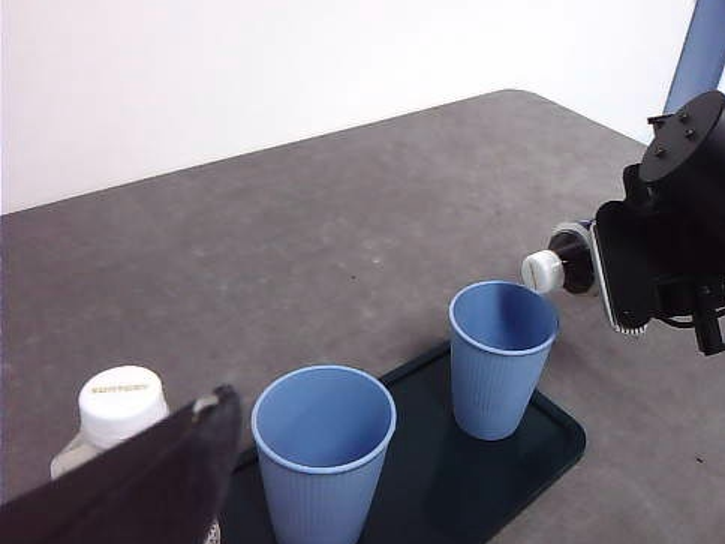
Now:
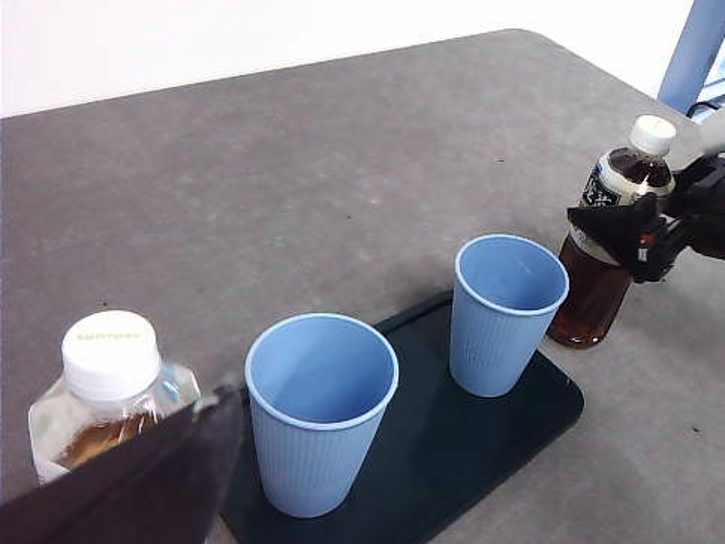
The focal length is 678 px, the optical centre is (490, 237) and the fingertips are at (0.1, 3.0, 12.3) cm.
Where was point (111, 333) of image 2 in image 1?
[121, 385]
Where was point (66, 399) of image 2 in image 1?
[84, 449]
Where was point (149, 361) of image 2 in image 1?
[157, 409]
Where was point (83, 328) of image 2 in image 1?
[96, 383]
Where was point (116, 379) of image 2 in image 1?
[127, 426]
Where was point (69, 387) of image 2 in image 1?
[86, 437]
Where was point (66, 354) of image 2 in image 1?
[82, 407]
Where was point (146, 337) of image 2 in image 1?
[153, 387]
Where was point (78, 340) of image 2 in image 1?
[93, 394]
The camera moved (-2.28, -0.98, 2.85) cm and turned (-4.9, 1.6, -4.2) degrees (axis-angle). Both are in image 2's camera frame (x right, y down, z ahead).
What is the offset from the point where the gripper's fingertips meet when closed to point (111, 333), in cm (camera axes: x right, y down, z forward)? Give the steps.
Match in image 1: (121, 385)
Lens distortion: small
With the camera's turn undone = (121, 385) rotated by (4.9, -1.6, 4.2) degrees = (93, 299)
Disparity in y = 299 - 333 = -34 px
Pixels from centre = 299 - 237 = 62 px
Depth = (focal length × move down - pixels from centre × move ahead) / disparity = (678 × (-0.98) - 62 × 2.85) / (-34) = (-664.44 - 176.7) / (-34) = -841.14 / (-34) = 24.7 cm
Right of the camera = (x - centre x) × depth / focal length = (111 - 490) × 24.7 / 678 = -13.8 cm
Down from the camera = (y - centre y) × depth / focal length = (333 - 237) × 24.7 / 678 = 3.5 cm
Offset = (right, down, depth) - fingertips = (-13.8, 3.5, 24.7) - (0.1, 3.0, 12.3) = (-13.9, 0.5, 12.4) cm
Between the fingers? no
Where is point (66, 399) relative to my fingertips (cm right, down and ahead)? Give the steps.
Match in image 1: (84, 449)
Lens distortion: small
With the camera's turn undone = (84, 449) rotated by (4.9, -1.6, 4.2) degrees = (54, 359)
Disparity in y = 359 - 399 = -40 px
Pixels from centre = 359 - 237 = 122 px
Depth = (focal length × move down - pixels from centre × move ahead) / disparity = (678 × (-0.98) - 122 × 2.85) / (-40) = (-664.44 - 347.7) / (-40) = -1012.14 / (-40) = 25.3 cm
Right of the camera ≈ -15.7 cm
Down from the camera ≈ 6.0 cm
Offset = (right, down, depth) - fingertips = (-15.7, 6.0, 25.3) - (0.1, 3.0, 12.3) = (-15.8, 3.0, 13.0) cm
Between the fingers? no
